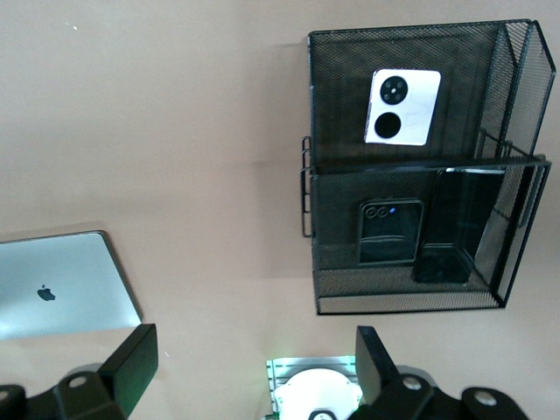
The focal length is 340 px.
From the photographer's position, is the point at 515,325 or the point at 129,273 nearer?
the point at 129,273

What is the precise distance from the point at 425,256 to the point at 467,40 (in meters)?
0.28

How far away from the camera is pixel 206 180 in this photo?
524mm

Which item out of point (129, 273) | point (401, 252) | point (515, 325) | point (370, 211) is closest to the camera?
point (370, 211)

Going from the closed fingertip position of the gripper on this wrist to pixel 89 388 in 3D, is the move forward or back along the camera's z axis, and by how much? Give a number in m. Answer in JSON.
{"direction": "back", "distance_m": 0.061}

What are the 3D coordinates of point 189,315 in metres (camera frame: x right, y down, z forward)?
(-0.179, 0.200, 0.651)

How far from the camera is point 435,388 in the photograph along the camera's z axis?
104mm

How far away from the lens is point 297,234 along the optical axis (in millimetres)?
565

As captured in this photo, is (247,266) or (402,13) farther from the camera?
(247,266)

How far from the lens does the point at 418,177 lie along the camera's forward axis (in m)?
0.38

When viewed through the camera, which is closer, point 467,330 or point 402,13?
point 402,13

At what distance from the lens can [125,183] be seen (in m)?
0.53

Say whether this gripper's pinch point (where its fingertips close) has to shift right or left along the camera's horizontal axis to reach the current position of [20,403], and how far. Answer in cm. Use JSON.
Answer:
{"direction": "left", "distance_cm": 6.6}

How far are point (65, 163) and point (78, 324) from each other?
0.34m

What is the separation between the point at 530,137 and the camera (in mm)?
369

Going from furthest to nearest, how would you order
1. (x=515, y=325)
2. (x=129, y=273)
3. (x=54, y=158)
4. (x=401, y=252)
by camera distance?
1. (x=515, y=325)
2. (x=129, y=273)
3. (x=54, y=158)
4. (x=401, y=252)

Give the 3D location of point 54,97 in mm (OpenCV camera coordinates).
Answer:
(-320, -160, 471)

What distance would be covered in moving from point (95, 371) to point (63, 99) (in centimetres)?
48.2

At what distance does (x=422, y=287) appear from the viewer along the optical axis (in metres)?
0.45

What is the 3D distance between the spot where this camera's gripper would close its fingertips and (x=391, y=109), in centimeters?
31.9

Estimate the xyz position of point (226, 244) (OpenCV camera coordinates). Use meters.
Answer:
(-0.095, 0.056, 0.576)

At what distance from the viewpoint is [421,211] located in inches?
15.28

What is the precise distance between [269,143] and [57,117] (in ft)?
1.01

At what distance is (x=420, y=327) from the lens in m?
0.66

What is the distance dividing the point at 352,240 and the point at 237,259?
24.8 centimetres

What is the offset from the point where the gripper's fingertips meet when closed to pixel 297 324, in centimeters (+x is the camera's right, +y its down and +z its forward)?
(4.0, 15.9, 49.3)

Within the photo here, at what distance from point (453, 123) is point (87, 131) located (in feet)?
1.73
